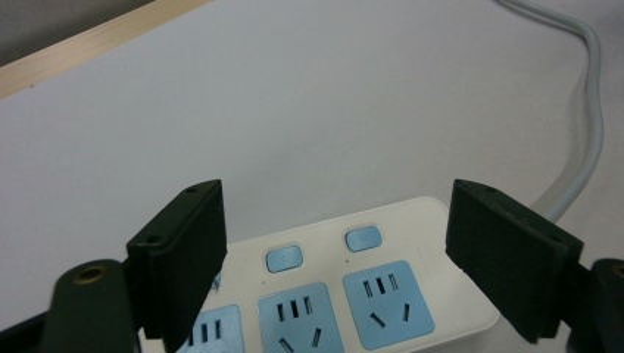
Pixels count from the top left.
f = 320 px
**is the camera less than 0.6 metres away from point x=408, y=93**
yes

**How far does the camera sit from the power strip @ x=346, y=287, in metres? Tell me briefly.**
The power strip @ x=346, y=287 is at a depth of 0.155 metres.

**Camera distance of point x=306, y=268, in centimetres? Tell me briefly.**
Relative to the camera, point x=306, y=268 sits at a depth of 16.1 centimetres.

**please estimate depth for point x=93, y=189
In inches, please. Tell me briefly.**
In this image, the depth of point x=93, y=189 is roughly 9.0 inches.

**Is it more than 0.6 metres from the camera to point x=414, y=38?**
no

